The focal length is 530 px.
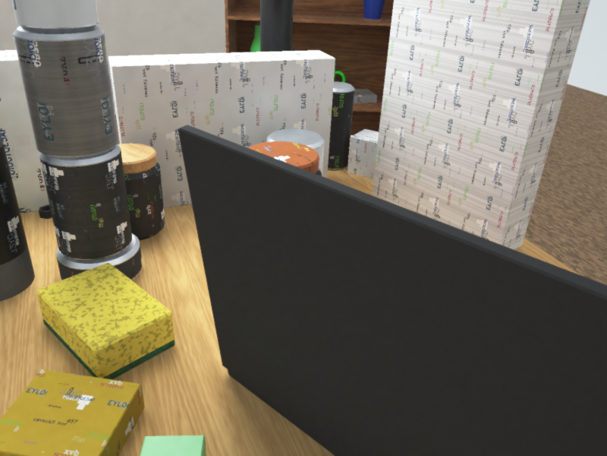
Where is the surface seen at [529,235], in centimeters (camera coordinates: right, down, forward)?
(112.6, 3.6, 263.9)

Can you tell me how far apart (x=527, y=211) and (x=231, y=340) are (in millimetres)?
415

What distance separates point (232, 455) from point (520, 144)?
0.43 metres

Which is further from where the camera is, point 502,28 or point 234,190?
point 502,28

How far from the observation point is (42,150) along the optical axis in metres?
0.49

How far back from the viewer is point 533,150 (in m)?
0.59

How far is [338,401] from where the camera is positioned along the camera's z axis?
0.35 m

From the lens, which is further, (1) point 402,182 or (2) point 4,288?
(1) point 402,182

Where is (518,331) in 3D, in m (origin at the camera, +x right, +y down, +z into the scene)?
(0.091, 0.044, 0.224)

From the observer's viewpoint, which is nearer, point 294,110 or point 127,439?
point 127,439

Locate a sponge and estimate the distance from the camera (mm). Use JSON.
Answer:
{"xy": [106, 321], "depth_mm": 455}

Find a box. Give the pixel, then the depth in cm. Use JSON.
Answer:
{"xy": [218, 102], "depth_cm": 68.9}

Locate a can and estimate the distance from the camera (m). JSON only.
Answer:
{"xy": [89, 205], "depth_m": 0.510}

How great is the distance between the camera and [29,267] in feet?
1.83

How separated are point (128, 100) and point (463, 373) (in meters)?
0.54

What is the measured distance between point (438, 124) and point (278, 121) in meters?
0.22

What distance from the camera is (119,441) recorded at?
1.251 feet

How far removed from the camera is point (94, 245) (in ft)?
1.74

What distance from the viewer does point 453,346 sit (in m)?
0.26

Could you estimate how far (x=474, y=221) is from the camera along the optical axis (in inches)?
25.81
